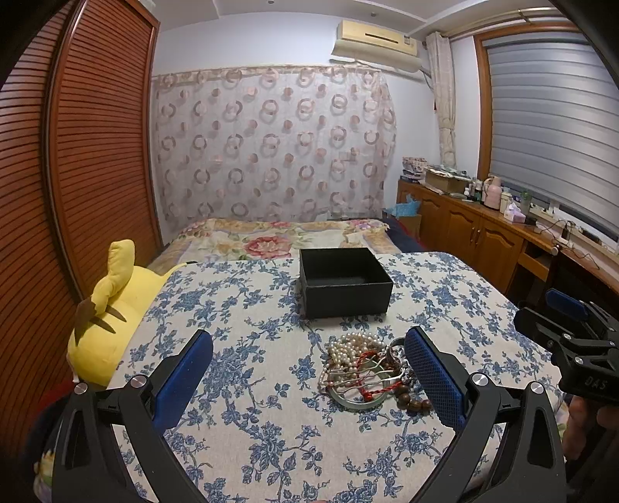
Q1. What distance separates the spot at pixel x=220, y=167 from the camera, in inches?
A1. Somewhere near 76.3 in.

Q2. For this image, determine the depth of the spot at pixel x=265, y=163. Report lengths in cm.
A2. Depth: 200.4 cm.

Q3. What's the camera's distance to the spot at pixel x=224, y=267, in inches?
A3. Somewhere near 18.9 in.

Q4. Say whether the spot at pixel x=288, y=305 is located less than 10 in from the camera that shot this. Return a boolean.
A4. False

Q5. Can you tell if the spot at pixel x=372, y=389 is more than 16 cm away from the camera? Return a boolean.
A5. True

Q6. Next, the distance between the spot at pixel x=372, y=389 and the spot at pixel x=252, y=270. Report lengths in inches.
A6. ~13.0 in

